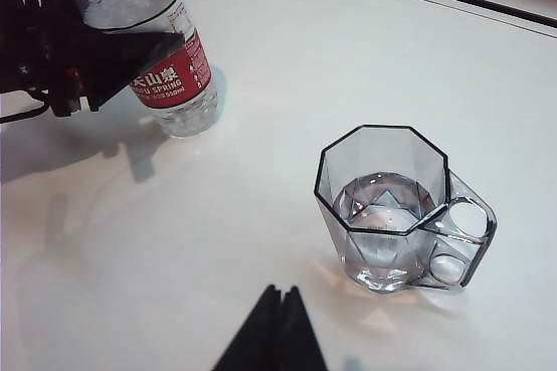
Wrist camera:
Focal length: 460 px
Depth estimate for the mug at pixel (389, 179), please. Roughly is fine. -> It's 33 cm away.
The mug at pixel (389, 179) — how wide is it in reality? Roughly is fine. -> Maybe 13 cm.
